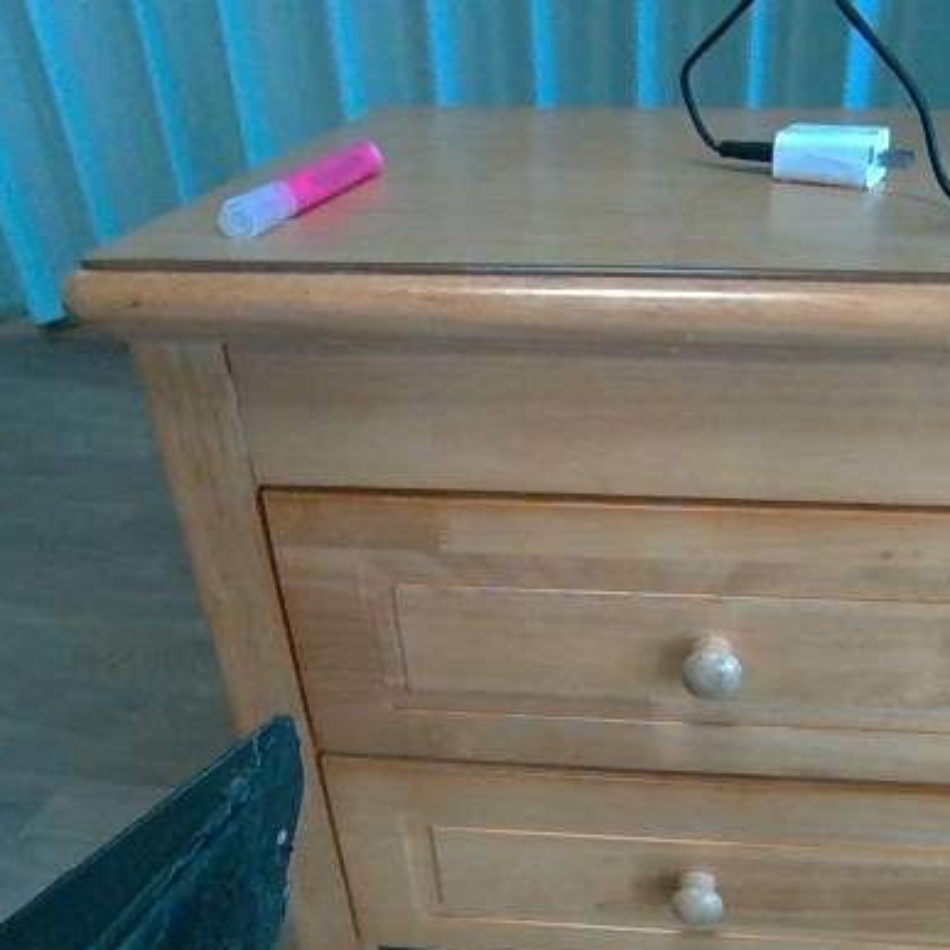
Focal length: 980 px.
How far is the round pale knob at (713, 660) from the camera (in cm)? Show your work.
Actual size: about 2.5 cm
Edge pixels: (713, 637), (713, 698)
Size in the image = 698 - 637 = 61 px
Distance from the camera = focal length * actual size / size in the image = 980 * 2.5 / 61 = 40.2 cm
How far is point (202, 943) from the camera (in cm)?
7.8
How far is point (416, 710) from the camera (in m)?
0.444
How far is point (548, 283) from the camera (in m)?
0.326
